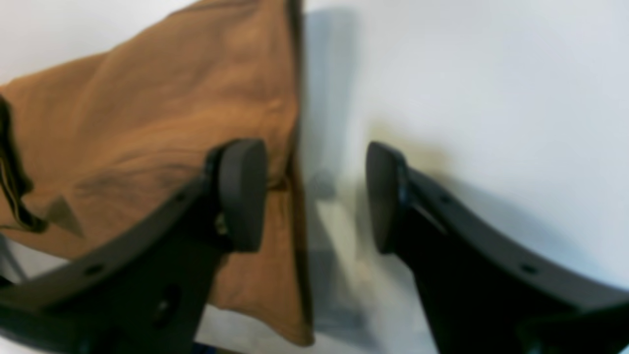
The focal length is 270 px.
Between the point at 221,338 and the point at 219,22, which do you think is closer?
the point at 219,22

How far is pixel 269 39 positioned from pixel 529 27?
11.3 centimetres

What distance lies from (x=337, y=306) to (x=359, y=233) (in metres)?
0.053

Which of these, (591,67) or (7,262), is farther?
(7,262)

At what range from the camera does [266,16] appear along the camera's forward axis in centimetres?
11.9

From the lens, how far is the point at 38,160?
0.177 meters

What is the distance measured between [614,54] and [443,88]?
67 mm

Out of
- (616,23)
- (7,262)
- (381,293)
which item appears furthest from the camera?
(7,262)

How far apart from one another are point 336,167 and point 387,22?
0.249ft

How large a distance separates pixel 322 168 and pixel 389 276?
0.242 ft

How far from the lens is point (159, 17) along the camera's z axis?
15.3cm

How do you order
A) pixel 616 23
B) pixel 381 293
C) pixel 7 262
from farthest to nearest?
pixel 7 262 > pixel 381 293 > pixel 616 23

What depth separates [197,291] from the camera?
80 millimetres

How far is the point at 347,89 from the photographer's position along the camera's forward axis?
0.140 m

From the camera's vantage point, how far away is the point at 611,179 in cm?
11.8

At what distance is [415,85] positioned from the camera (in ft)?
0.433

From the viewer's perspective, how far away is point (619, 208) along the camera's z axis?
0.119 meters

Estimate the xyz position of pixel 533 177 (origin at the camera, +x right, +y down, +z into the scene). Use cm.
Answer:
(10.4, 0.0, 12.7)

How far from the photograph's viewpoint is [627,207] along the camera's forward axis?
0.118 meters

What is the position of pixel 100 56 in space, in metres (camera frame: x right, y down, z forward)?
(-0.133, -0.075, 0.165)

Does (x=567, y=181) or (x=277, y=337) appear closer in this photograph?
(x=567, y=181)

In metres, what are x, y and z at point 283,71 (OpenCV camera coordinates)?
(-0.014, -0.047, 0.119)

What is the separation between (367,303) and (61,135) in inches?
8.53
